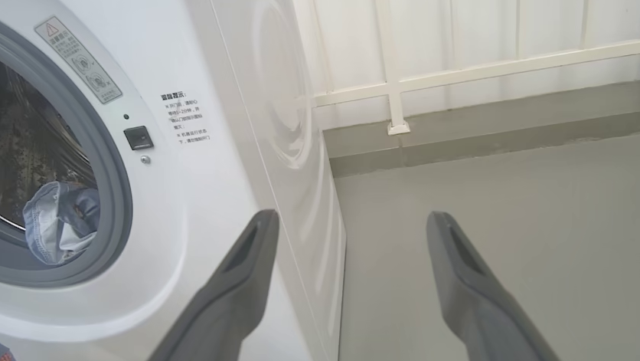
lens-to-white railing @ (503, 67) distance ... 46.1 inches
the spot at pixel (451, 353) or the spot at pixel (221, 43) farther away ... the spot at pixel (451, 353)
closest to lens, the spot at pixel (167, 27) or the spot at pixel (83, 134) ... the spot at pixel (167, 27)
the spot at pixel (65, 58) z-depth ... 13.6 inches
the spot at pixel (556, 43) depth estimate ... 45.5 inches
the spot at pixel (621, 225) depth (from camera) ... 30.1 inches
distance between the white railing @ (503, 67) and the spot at pixel (451, 353) ... 36.7 inches
